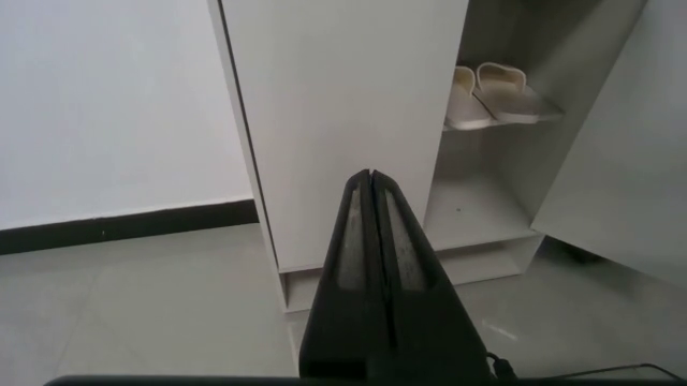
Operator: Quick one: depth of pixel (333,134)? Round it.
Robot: Approximately 42 centimeters.
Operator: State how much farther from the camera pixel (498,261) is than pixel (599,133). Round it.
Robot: Approximately 27 centimeters.
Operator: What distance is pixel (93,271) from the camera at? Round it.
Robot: Approximately 76 centimeters.
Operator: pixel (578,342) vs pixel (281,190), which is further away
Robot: Pixel (578,342).
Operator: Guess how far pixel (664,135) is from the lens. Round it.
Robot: Approximately 46 centimeters.
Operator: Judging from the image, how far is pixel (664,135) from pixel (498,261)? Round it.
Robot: Approximately 39 centimeters.
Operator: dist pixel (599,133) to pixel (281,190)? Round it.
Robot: Approximately 46 centimeters.
